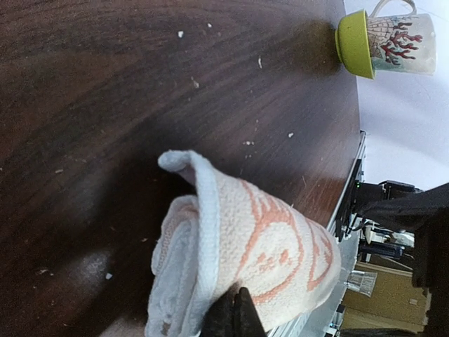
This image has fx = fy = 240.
- After mirroring the image left-to-right, on which side of the gripper, right or left, would the dark red coral motif at (395,47) sit?
= left
- If the camera were level and pointing due north, would the dark red coral motif at (395,47) be toward the west or east?
= east
